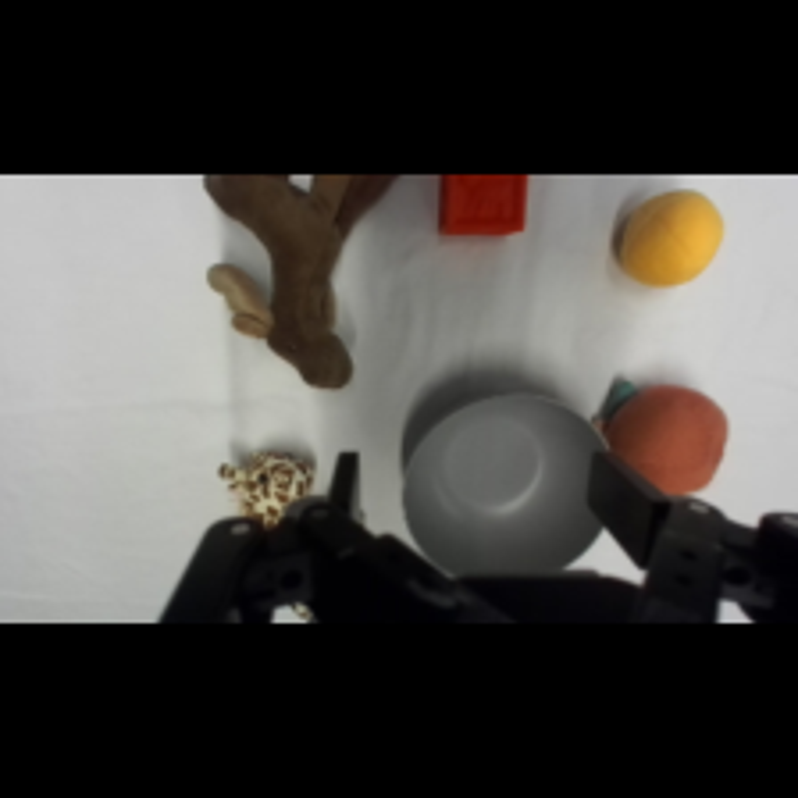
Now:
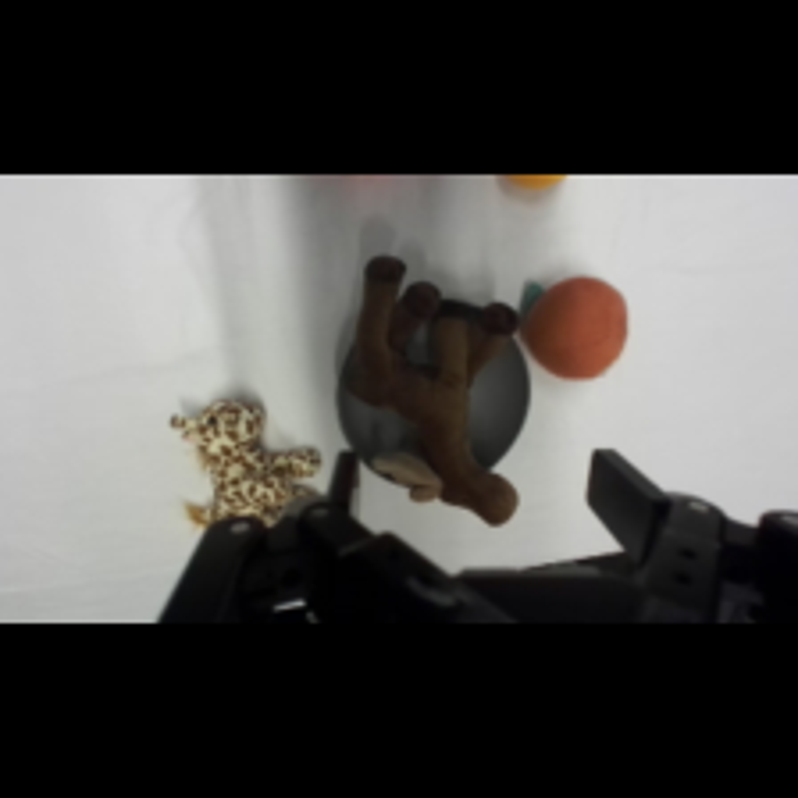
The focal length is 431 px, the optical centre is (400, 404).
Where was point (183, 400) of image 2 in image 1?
[232, 444]
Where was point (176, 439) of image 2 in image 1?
[222, 488]
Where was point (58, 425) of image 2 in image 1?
[104, 452]
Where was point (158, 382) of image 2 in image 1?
[211, 424]
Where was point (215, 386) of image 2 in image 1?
[269, 436]
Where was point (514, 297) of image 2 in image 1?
[601, 390]
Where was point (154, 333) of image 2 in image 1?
[215, 375]
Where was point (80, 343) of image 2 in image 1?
[138, 375]
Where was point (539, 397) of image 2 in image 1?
hidden
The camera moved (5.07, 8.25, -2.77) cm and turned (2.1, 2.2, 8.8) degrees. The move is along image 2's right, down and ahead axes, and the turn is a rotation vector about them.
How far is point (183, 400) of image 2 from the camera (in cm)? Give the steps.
In image 1: (232, 444)
Lens distortion: small
Corrected for the turn = (232, 444) rotated by (-2.1, -2.2, -8.8) degrees = (221, 488)
Shift in y = 488 - 400 = 88 px
Pixels from centre = 488 - 404 = 84 px
Depth = (focal length · move down - pixels from centre · move ahead) / shift = (431 · 8.25 - 84 · (-2.77)) / 88 = (3555.75 - (-232.68)) / 88 = 3788.43 / 88 = 43.1 cm
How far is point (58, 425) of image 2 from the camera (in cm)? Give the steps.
In image 1: (104, 452)
Lens distortion: small
Corrected for the turn = (104, 452) rotated by (-2.1, -2.2, -8.8) degrees = (89, 517)
Shift in y = 517 - 425 = 92 px
Pixels from centre = 517 - 404 = 113 px
Depth = (focal length · move down - pixels from centre · move ahead) / shift = (431 · 8.25 - 113 · (-2.77)) / 92 = (3555.75 - (-313.01)) / 92 = 3868.76 / 92 = 42.1 cm
